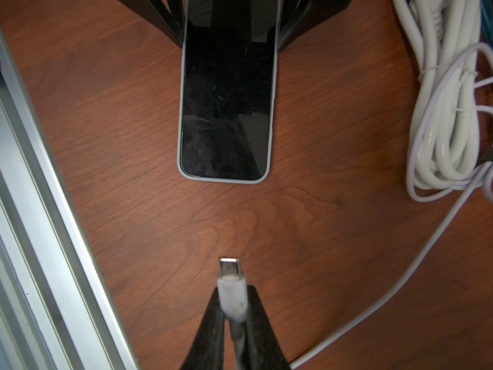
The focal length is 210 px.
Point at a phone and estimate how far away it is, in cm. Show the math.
Pixel: (228, 80)
Opposite edges: (181, 87), (274, 92)
Size in pixels = √((274 − 181)² + (92 − 87)²) = 93 px
Actual size ≈ 7.7 cm
Distance = focal length × actual size / size in pixels = 210 × 7.7 / 93 = 17.4 cm
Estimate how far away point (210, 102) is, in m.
0.169
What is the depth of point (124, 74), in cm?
17.1
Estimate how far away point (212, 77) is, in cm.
17.0
